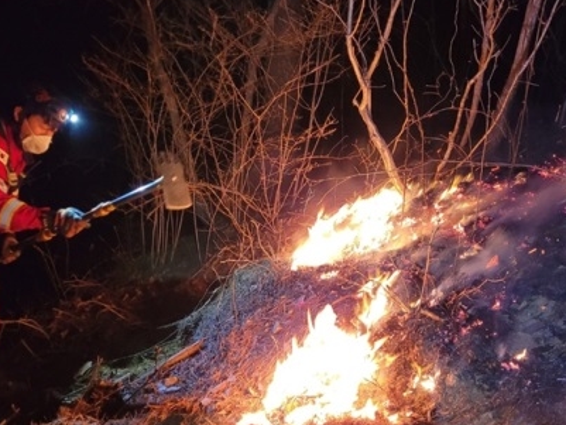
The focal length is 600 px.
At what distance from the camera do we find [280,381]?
4.92 meters

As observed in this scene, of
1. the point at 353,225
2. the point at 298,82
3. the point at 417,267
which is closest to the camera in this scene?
the point at 417,267

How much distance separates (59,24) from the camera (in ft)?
42.7

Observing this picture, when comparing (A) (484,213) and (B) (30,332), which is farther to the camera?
(B) (30,332)

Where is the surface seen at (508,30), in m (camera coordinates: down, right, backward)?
(-3.06, 3.80, -9.98)

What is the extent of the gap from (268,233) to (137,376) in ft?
6.92

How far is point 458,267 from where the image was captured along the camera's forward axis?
5316 mm

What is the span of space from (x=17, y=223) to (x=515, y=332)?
14.1ft

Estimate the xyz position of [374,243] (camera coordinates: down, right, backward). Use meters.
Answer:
(0.32, 0.94, -6.12)

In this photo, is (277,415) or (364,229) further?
(364,229)

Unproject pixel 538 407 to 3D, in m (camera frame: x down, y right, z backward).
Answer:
(1.31, 1.72, -3.99)

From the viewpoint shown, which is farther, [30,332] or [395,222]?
[30,332]

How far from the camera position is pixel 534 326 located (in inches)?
177

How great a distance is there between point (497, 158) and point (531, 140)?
577 mm

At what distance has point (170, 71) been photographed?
8.36 meters

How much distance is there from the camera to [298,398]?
469 centimetres

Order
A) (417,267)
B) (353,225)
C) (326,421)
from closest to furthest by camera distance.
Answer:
(326,421) → (417,267) → (353,225)

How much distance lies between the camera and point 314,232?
662 cm

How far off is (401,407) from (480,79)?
3.48 metres

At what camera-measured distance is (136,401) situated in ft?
17.1

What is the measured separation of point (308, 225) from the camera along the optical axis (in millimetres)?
6888

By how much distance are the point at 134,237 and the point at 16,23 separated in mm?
6834

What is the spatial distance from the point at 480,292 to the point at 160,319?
402cm
